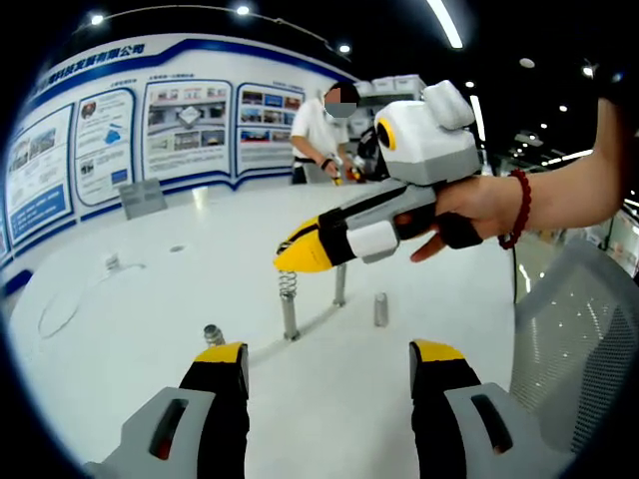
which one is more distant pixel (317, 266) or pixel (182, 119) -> From the camera's viewpoint, the farther of pixel (317, 266) and pixel (182, 119) is pixel (182, 119).
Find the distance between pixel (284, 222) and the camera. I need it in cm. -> The distance between the lens and pixel (284, 222) is 59cm.
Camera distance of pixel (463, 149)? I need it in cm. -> Seen from the camera, pixel (463, 149) lies at a depth of 11cm.
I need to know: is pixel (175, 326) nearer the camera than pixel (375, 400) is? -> nope
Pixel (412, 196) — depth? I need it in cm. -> Along the camera's viewing axis, pixel (412, 196) is 13cm out.
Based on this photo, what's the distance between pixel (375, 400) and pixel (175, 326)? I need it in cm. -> A straight line from pixel (375, 400) to pixel (175, 326) would be 24cm long.
